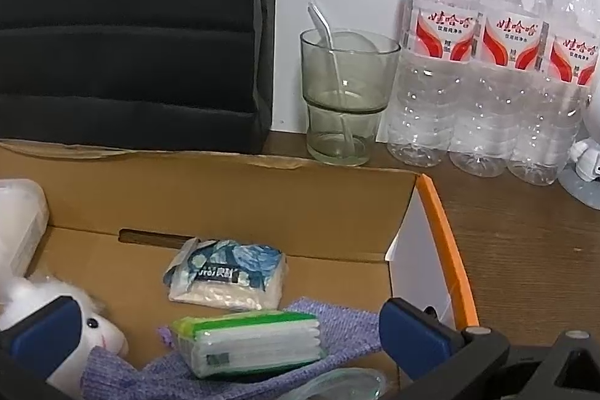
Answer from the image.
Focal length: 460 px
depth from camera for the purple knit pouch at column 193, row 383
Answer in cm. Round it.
Around 16 centimetres.
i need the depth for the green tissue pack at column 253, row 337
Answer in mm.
Around 161 millimetres.
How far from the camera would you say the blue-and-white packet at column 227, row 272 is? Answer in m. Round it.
Around 0.26 metres.
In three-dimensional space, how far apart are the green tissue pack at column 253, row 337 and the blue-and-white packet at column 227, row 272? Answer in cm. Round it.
Around 10 centimetres.
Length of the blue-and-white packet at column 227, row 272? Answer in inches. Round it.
Around 3 inches.
